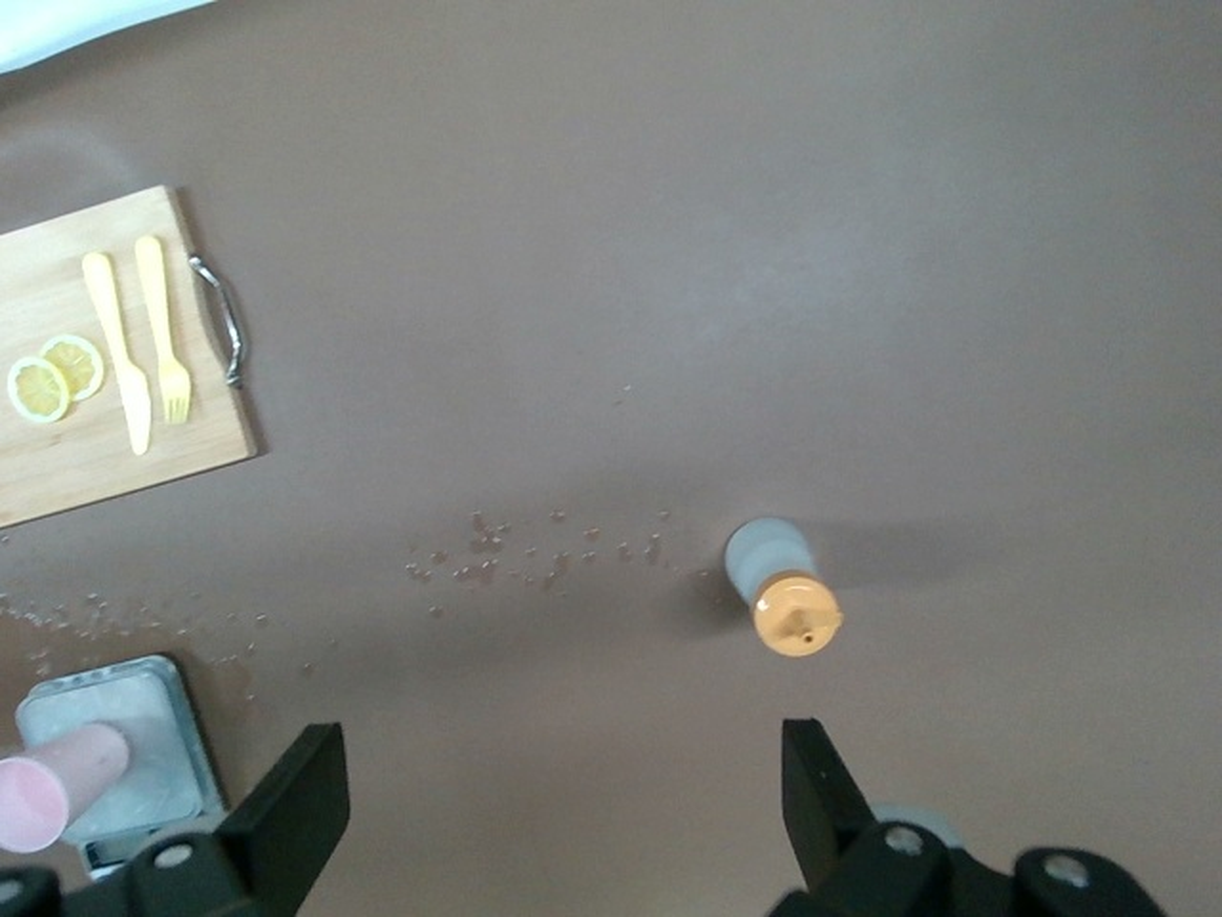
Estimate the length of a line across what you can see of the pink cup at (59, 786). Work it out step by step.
Physical size ≈ 6.4 cm
Opposite edges: (42, 745), (73, 819)
Size in the image = √((73 − 42)² + (819 − 745)²) = 80 px
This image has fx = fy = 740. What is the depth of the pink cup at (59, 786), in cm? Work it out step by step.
Depth = focal length × physical size ÷ size in the image = 740 × 6.4 ÷ 80 = 59.2 cm
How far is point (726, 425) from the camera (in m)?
0.623
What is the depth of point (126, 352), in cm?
63.4
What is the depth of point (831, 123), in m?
0.589
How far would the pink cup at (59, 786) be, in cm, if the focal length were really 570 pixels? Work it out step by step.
Depth = focal length × physical size ÷ size in the image = 570 × 6.4 ÷ 80 = 45.6 cm
